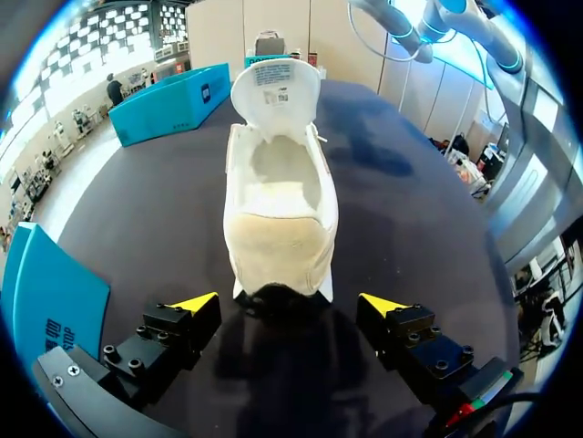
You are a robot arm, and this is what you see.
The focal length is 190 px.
<question>Depth comparison between the spot at pixel (x=239, y=105) and the spot at pixel (x=391, y=204): which is farther?
a. the spot at pixel (x=239, y=105) b. the spot at pixel (x=391, y=204)</question>
<answer>b</answer>
<question>What's the camera's distance to the spot at pixel (x=295, y=95)?
a. 0.566 meters b. 0.148 meters c. 0.289 meters d. 0.075 meters</question>
<answer>b</answer>
<question>How far does the spot at pixel (x=213, y=91) lie from the point of view of this shot?
a. 0.459 meters b. 0.686 meters</question>
<answer>a</answer>
